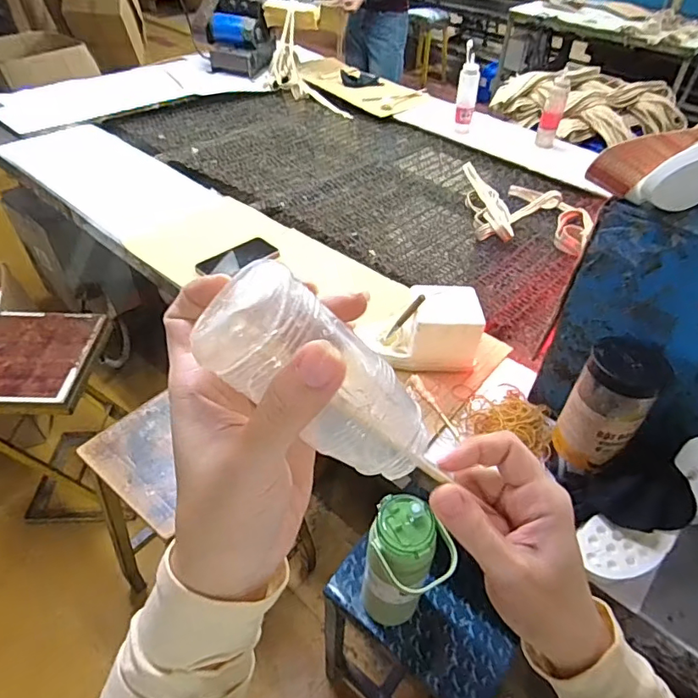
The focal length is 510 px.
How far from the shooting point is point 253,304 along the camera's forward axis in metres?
0.181

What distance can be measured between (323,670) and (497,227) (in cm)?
114.0

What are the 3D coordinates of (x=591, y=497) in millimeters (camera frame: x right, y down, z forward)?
(314, 192, 638)

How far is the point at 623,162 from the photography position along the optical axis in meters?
0.549

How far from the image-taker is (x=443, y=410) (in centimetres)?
78.0

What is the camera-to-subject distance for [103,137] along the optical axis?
1442 mm

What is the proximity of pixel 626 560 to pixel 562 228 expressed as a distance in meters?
0.806

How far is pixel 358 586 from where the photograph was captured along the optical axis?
0.864 metres

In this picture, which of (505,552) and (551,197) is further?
(551,197)

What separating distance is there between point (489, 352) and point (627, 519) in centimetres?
36.4

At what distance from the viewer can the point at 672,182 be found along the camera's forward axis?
1.685ft

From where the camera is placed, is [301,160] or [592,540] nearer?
[592,540]

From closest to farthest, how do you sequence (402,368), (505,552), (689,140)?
(505,552)
(689,140)
(402,368)

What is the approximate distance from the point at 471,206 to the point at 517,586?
1.231 metres

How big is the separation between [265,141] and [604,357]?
1349 millimetres

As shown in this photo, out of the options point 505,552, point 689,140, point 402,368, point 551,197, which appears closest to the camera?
point 505,552

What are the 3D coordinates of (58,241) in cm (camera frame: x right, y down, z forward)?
(-88.9, -32.8, 159.3)

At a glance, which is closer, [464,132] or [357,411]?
[357,411]

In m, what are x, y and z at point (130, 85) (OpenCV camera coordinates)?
(-0.726, -0.875, 1.724)

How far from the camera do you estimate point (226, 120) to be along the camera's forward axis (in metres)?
1.707

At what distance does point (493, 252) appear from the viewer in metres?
1.190

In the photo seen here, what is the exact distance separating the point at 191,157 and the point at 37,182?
0.405m

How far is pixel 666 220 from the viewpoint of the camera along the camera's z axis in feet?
1.767
